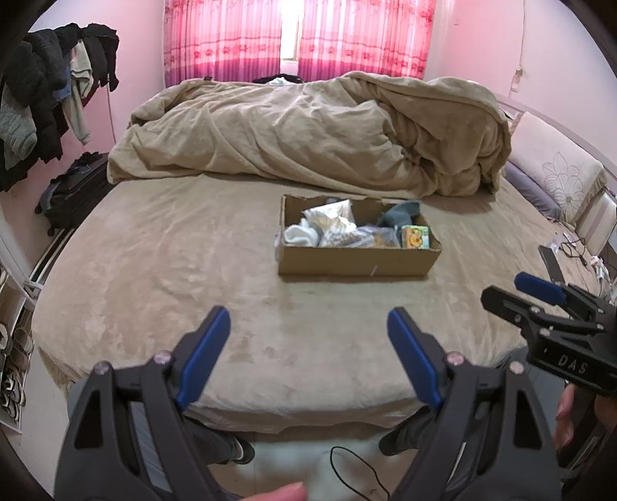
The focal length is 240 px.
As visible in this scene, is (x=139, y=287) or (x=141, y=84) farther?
(x=141, y=84)

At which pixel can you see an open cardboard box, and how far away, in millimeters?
(355, 261), 337 millimeters

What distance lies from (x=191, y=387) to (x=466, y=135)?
64.4 cm

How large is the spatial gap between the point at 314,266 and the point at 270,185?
0.300 metres

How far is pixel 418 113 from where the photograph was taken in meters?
0.457

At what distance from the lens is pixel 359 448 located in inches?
20.66

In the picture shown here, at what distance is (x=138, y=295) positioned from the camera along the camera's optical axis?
0.298m

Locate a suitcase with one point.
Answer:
(73, 192)

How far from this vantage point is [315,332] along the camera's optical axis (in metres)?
0.299

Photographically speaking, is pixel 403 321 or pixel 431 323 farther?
pixel 431 323

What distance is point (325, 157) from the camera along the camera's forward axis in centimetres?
51.7

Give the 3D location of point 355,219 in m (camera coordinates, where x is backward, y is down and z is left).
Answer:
(-0.429, -0.056, -0.090)

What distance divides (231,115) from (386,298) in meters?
0.551

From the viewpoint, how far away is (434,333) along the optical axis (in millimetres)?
309

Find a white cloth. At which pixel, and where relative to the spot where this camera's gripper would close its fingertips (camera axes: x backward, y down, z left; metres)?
(301, 235), offset (-0.195, -0.054, 0.007)

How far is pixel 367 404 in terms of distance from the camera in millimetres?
258

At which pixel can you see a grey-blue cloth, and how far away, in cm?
(400, 216), 39.9 cm

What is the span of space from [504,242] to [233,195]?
73.5 centimetres

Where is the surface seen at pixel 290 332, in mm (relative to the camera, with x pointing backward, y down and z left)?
(-296, 107, 22)

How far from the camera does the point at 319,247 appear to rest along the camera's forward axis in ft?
1.020

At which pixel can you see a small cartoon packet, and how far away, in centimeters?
(416, 237), 35.9 centimeters

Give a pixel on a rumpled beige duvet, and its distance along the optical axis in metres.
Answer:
(308, 127), 0.511 metres

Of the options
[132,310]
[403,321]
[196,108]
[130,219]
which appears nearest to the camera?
[403,321]
